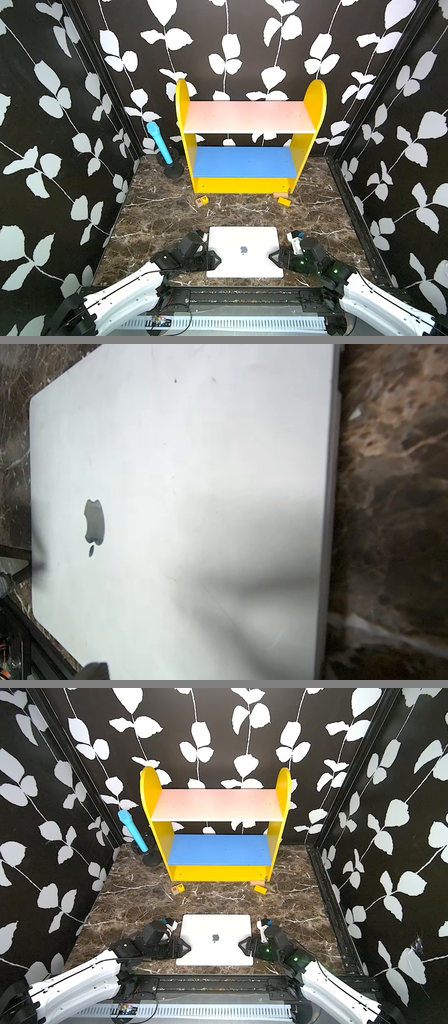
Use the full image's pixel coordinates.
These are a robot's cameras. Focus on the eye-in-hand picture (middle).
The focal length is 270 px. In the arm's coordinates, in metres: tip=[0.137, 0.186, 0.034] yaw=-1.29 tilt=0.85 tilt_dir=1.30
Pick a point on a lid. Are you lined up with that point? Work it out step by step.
Lid: pixel (204, 478)
Going straight down, the gripper lands at: (245, 652)
Error right in the picture ≈ -0.023 m
Error up in the picture ≈ 0.064 m
Picture right, in the arm's axes = (cos(yaw), sin(yaw)) = (cos(-1.29), sin(-1.29)) = (0.277, -0.961)
Picture up, in the arm's axes = (-sin(yaw), cos(yaw)) = (0.961, 0.277)
Move = error right × picture right + error up × picture up = -0.023 × (0.277, -0.961) + 0.064 × (0.961, 0.277) = (0.055, 0.040) m
Target = tip + move = (0.137, 0.186) + (0.055, 0.040) = (0.192, 0.226) m
Length of the move = √(0.055² + 0.040²) = 0.068 m
Lined up (within 0.02 m)? 0.068 ≥ 0.02, so no
